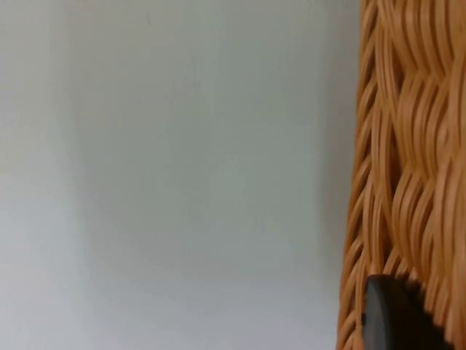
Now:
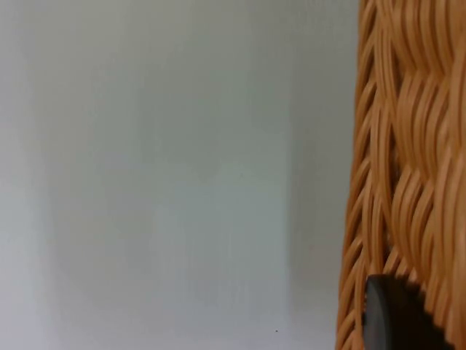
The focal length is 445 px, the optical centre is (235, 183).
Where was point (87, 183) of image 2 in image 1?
[125, 252]
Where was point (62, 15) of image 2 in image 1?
[96, 129]
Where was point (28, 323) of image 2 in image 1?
out of view
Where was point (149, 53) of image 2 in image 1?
[167, 146]
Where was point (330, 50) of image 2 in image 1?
[331, 117]
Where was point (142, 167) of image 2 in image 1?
[168, 235]
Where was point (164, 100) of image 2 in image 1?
[183, 181]
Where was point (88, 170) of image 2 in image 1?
[125, 243]
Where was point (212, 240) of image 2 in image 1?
[234, 290]
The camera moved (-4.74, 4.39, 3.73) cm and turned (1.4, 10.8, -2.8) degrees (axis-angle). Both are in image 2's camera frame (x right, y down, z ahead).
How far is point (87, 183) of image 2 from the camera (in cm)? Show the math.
Match in image 1: (125, 252)
Lens distortion: small
With the camera's turn undone = (125, 252) rotated by (-1.4, -10.8, 2.8) degrees = (26, 260)
Disparity in y = 260 - 183 = 77 px
Pixels from centre = 260 - 183 = 77 px
Depth = (focal length × move down - pixels from centre × move ahead) / disparity = (445 × 4.39 - 77 × 3.73) / 77 = (1953.55 - 287.21) / 77 = 1666.34 / 77 = 21.6 cm
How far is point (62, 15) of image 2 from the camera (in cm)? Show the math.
Match in image 1: (96, 129)
Lens distortion: small
With the camera's turn undone = (96, 129) rotated by (-1.4, -10.8, 2.8) degrees = (0, 127)
Disparity in y = 127 - 15 = 112 px
Pixels from centre = 127 - 183 = -56 px
Depth = (focal length × move down - pixels from centre × move ahead) / disparity = (445 × 4.39 - (-56) × 3.73) / 112 = (1953.55 - (-208.88)) / 112 = 2162.43 / 112 = 19.3 cm
